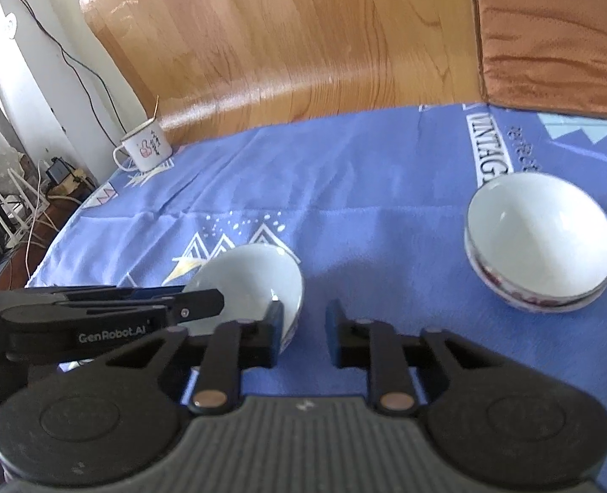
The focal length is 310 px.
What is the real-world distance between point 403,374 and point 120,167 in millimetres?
674

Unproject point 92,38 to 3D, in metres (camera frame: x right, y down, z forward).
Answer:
(-0.521, -0.503, 0.521)

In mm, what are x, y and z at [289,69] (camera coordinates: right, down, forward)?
(-23, -303, 483)

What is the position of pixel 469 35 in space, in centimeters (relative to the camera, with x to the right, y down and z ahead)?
(23.8, -29.7, 33.2)

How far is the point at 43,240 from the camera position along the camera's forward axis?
596 mm

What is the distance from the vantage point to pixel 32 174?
0.637m

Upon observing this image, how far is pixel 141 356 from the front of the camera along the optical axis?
0.074m

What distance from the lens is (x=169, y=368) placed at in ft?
0.227

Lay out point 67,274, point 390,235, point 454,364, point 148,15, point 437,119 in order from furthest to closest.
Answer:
point 148,15 → point 67,274 → point 437,119 → point 390,235 → point 454,364

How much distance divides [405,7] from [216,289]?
44.3 centimetres

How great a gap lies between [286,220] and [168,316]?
159 mm

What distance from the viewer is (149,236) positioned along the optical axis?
1.195ft

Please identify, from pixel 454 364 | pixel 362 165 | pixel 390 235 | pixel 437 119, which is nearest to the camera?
pixel 454 364

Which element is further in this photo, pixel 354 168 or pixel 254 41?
pixel 254 41

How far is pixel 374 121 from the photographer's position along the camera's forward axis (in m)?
0.384

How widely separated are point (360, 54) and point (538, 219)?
393mm

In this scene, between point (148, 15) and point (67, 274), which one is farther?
point (148, 15)

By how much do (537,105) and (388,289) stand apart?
330 millimetres

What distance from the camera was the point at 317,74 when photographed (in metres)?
0.474

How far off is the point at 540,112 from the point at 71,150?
0.989 metres

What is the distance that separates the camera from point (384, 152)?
1.050ft

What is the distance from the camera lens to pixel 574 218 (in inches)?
5.36

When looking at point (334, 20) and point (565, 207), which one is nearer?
point (565, 207)
